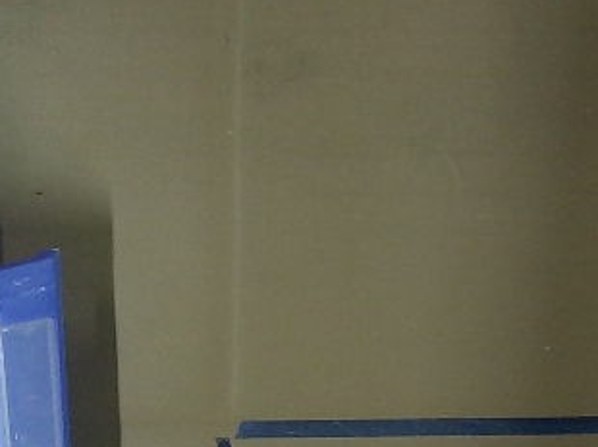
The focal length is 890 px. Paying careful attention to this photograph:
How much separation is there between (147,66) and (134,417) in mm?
182

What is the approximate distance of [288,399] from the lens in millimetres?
468

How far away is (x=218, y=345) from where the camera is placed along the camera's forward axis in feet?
1.494

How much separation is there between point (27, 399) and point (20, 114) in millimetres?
133

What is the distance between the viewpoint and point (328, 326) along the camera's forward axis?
460mm

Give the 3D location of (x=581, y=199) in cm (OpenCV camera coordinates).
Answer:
(13.9, -1.2, 45.9)

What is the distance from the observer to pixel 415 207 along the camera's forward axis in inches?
17.68

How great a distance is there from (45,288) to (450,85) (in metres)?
0.212

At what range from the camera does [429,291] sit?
0.462m

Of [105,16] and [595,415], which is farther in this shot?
[595,415]

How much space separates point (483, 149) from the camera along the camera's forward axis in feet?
1.462

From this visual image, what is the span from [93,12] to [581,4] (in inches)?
8.94

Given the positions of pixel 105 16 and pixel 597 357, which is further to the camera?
pixel 597 357

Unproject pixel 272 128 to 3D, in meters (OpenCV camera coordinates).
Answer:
(-0.013, -0.046, 0.429)

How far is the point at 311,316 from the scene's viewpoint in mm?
457

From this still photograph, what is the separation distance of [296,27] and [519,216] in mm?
146

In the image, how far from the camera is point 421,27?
426mm

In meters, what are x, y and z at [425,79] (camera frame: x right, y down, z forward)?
(0.059, -0.068, 0.433)

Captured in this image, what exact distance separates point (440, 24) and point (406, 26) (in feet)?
0.053

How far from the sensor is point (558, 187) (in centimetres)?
45.6
